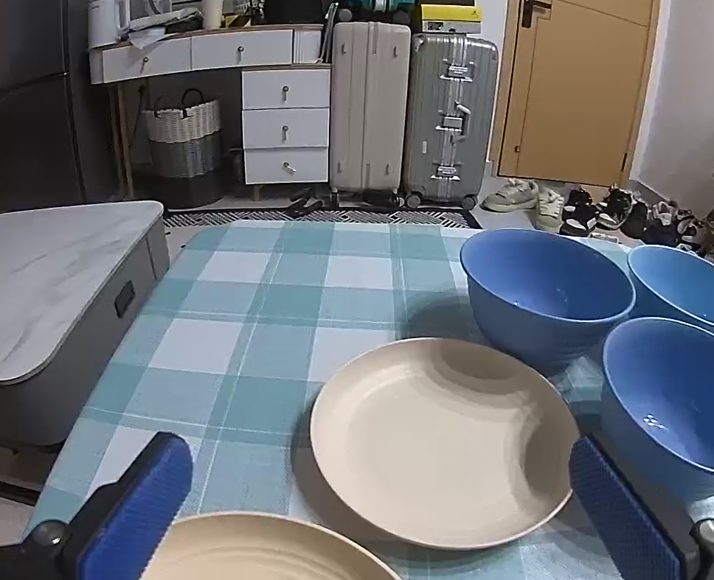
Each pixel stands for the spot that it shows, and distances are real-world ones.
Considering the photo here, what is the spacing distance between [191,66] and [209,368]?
1.54 m

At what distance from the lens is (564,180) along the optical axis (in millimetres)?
2362

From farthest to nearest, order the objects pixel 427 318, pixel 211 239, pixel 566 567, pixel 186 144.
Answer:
pixel 186 144 → pixel 211 239 → pixel 427 318 → pixel 566 567

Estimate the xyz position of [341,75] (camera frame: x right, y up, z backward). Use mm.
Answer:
(-67, 810, -1576)

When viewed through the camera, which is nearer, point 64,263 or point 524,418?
point 524,418

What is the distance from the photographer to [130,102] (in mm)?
1833

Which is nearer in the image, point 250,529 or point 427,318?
point 250,529

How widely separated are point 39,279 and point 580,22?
98.76 inches

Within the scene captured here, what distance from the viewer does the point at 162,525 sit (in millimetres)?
86

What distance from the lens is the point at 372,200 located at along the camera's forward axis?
184.9 centimetres

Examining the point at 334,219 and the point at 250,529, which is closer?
the point at 250,529

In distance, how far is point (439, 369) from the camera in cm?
37.8

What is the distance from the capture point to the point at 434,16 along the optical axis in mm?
1549

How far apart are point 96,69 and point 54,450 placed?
1.58m

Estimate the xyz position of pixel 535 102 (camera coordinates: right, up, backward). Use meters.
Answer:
(0.924, 0.999, -2.108)

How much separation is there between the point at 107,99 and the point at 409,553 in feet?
7.05

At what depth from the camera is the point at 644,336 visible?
1.026 ft

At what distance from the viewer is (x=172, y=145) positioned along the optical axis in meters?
1.66

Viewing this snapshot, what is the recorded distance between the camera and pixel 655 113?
6.815 feet

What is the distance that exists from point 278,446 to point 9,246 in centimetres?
85.7

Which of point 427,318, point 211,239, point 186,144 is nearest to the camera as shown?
point 427,318

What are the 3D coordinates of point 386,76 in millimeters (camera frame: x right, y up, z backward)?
(102, 811, -1581)

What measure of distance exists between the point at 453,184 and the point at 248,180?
0.84 m
